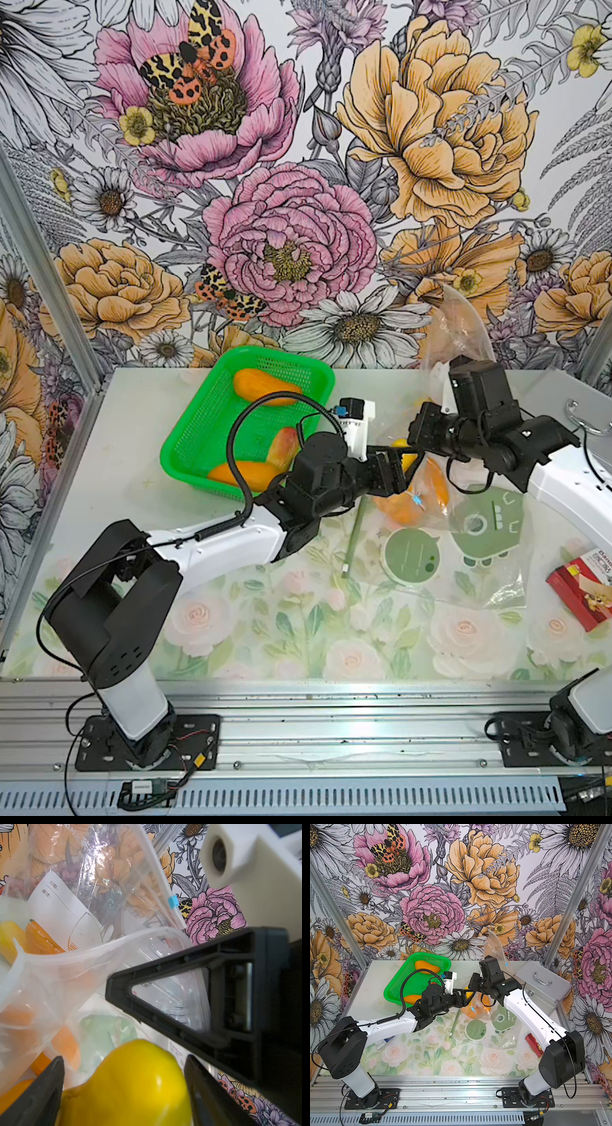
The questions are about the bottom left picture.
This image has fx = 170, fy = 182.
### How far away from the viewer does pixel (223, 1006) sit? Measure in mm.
92 mm

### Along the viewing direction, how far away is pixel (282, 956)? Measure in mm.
86 mm

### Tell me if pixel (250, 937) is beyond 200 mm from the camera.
No

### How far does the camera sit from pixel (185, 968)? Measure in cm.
9.8 cm

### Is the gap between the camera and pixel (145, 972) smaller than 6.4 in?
Yes

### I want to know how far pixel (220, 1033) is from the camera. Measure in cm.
9.1 cm

